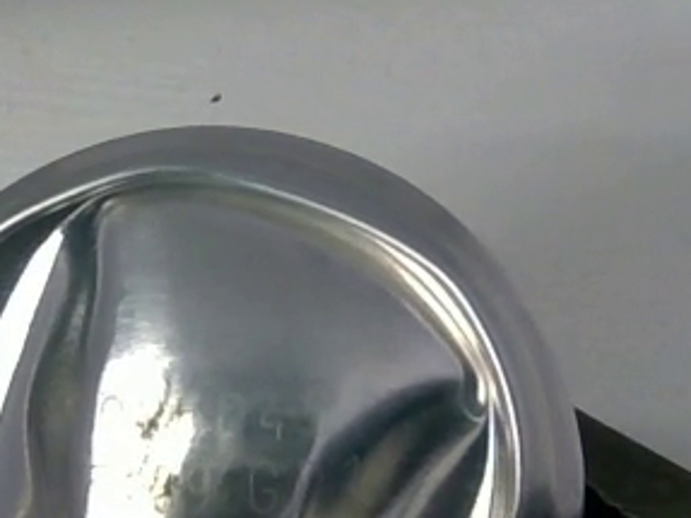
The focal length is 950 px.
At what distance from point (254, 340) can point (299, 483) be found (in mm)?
12

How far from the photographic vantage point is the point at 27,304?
7.8cm

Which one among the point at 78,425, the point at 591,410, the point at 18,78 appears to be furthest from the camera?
the point at 18,78

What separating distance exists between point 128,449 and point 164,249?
0.66 inches

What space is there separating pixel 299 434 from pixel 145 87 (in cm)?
19.0

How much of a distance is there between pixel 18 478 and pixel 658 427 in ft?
0.605

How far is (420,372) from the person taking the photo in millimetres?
81

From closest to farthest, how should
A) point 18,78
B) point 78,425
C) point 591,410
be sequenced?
1. point 78,425
2. point 591,410
3. point 18,78

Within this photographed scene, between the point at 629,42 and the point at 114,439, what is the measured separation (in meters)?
0.209

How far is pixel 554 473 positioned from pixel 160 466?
3.8 cm

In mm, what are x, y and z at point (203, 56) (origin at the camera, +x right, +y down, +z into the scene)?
(-38, -54, 252)

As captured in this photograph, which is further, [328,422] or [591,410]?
[591,410]

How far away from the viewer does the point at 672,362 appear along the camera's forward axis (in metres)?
0.231

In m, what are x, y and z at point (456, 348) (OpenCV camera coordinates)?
(0.009, 0.008, 0.082)

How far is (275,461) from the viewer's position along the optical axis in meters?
0.076

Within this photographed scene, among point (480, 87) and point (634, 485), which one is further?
point (480, 87)

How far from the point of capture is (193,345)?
0.253 ft

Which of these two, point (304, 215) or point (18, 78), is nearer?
point (304, 215)

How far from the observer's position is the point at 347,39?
0.251 meters

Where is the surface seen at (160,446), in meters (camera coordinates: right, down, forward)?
(-0.015, 0.015, 0.074)

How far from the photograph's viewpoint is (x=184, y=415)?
75 millimetres

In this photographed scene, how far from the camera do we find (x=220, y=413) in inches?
2.98

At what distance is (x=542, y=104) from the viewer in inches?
9.66
